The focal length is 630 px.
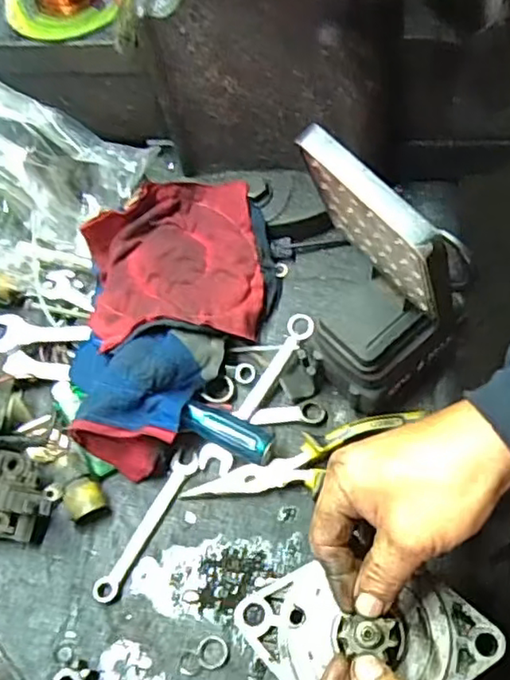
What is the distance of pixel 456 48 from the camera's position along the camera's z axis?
480 mm

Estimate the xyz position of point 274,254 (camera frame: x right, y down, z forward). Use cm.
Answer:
(1.8, -7.5, 57.4)

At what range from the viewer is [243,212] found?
56.7 cm

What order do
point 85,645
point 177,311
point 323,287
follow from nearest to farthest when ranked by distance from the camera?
point 85,645, point 177,311, point 323,287

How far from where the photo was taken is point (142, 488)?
0.498 metres

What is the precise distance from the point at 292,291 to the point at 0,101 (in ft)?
0.913

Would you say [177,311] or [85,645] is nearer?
[85,645]

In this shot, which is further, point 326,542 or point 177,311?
point 177,311

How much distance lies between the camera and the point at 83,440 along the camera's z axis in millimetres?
479

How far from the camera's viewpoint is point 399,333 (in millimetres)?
432

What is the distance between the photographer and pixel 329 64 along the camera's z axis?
1.561 feet

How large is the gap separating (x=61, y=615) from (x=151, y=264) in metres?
0.282

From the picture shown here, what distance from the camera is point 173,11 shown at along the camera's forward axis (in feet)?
1.517

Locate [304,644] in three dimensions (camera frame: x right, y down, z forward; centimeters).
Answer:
(3.0, 18.6, 36.9)

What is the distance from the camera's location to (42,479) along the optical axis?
492mm

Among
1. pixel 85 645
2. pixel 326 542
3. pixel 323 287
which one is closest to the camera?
pixel 326 542

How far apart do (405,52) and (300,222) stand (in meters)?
0.156

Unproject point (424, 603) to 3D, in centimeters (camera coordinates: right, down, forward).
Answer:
(10.5, 16.3, 36.9)

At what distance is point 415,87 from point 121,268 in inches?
11.05

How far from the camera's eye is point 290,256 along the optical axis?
57.8cm

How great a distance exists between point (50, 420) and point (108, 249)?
150 millimetres

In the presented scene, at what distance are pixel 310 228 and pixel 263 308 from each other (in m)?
0.086
